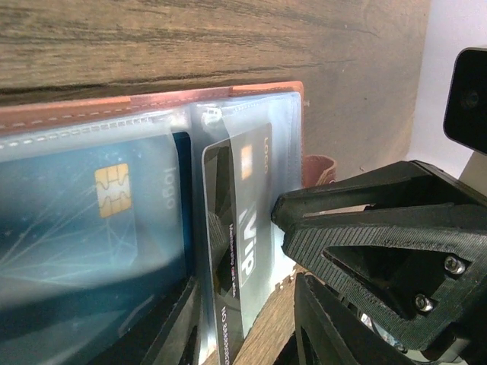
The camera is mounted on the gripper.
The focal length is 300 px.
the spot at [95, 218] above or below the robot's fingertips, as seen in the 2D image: above
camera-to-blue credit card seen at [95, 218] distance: 62 millimetres
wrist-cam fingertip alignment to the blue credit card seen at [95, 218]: 32 millimetres to the left / 39 millimetres up
